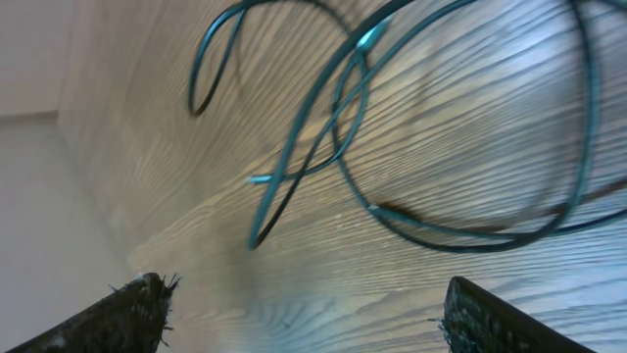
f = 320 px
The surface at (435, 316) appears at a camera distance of 25.6 cm.
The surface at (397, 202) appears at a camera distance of 24.6 cm.
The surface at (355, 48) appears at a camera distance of 22.8 cm.
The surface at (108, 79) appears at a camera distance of 51.0 cm.
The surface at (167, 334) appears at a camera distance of 74.3 cm.
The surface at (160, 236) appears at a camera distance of 57.8 cm.
